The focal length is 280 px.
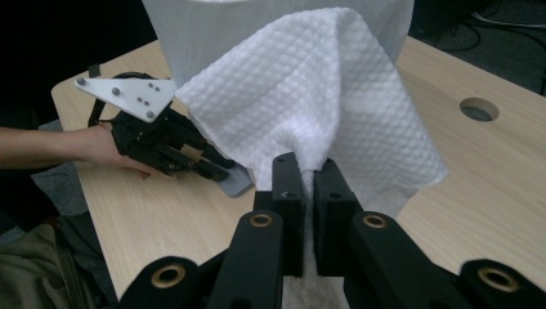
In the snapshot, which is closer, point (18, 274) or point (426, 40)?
point (18, 274)

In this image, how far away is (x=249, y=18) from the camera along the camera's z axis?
0.534 ft

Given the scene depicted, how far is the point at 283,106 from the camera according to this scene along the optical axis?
113 millimetres

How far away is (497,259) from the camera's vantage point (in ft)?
0.916

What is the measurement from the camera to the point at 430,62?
0.469 m

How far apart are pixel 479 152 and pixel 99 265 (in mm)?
554

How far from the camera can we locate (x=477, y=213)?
30.9 cm

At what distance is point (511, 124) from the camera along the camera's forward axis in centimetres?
37.6

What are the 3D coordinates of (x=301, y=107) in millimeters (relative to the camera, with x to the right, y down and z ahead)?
(11, -18, 109)

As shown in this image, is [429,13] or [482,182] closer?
[482,182]

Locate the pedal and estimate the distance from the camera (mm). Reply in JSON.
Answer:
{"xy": [237, 186], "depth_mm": 353}

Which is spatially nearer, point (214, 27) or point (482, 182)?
point (214, 27)

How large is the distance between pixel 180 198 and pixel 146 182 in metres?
0.063

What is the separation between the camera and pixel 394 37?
8.83 inches

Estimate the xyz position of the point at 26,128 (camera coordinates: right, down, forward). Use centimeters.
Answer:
(-37.9, -4.0, 42.8)

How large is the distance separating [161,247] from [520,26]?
209.6cm

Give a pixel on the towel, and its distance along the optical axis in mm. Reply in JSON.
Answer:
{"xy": [322, 97], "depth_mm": 98}

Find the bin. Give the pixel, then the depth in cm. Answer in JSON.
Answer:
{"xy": [193, 25], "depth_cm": 17.8}

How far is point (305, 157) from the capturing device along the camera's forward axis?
0.096 meters

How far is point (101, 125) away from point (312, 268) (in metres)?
0.344
